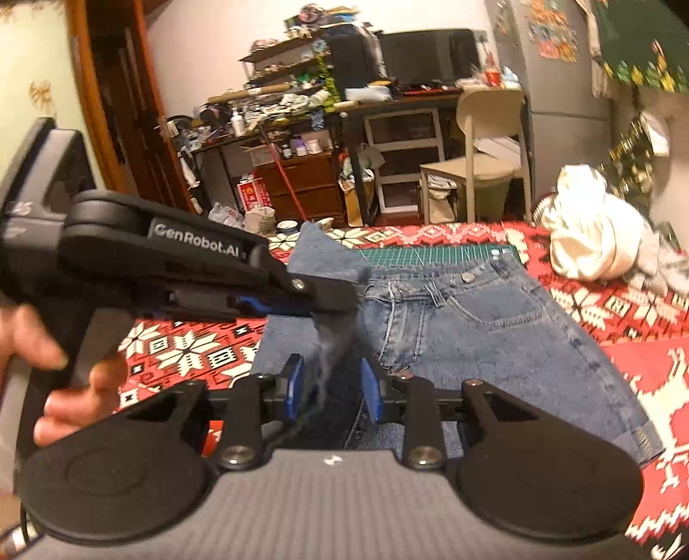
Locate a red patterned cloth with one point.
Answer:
[646,371]

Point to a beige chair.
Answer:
(478,160)

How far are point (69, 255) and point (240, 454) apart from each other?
0.275ft

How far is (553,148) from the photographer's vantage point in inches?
47.93

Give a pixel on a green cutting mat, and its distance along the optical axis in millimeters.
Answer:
(430, 256), 473 millimeters

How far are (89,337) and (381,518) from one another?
0.392 ft

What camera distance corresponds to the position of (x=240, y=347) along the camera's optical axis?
15.19 inches

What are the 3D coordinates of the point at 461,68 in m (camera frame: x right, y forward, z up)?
(0.801, 1.538, 1.338)

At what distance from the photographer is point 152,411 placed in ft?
0.23

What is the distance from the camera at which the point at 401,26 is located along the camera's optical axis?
4.822 feet

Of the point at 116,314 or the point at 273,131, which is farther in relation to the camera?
the point at 273,131

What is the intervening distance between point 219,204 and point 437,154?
5.156 ft

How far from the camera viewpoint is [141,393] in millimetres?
337

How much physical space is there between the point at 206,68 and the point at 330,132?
118.1 cm

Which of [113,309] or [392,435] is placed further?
[392,435]

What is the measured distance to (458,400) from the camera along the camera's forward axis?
85 millimetres

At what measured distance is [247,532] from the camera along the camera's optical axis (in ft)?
0.12

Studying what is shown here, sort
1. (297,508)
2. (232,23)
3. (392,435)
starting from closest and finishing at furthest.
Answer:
(297,508)
(392,435)
(232,23)

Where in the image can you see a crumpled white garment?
(590, 232)

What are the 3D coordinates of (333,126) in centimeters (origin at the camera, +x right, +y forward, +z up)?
(0.4, 170.6, 91.2)

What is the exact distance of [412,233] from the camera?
22.02 inches
